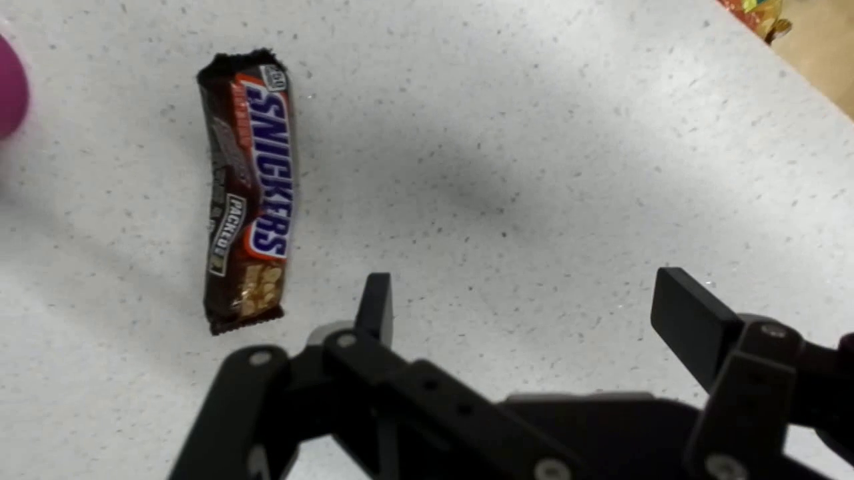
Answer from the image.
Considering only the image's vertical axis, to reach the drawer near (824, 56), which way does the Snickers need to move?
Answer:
up
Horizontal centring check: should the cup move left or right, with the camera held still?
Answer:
right
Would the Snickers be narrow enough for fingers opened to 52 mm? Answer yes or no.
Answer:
Yes.
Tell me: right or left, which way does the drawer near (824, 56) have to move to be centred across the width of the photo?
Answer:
left
